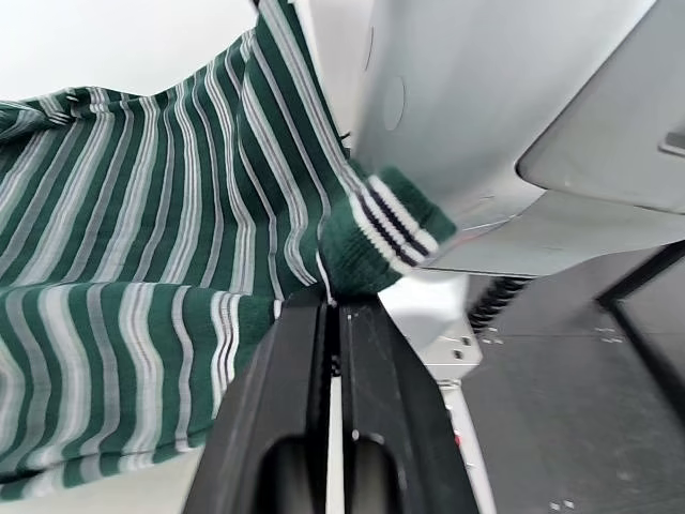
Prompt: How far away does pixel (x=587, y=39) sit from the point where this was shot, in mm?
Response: 75 millimeters

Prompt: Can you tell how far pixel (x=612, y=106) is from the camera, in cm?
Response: 8.6 centimeters

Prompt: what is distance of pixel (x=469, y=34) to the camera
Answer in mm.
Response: 86 millimeters

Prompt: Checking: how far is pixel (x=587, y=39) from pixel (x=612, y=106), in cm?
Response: 2.1 centimeters

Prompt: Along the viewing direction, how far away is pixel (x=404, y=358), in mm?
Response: 65 millimeters

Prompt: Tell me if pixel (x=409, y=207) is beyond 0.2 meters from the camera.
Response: nope

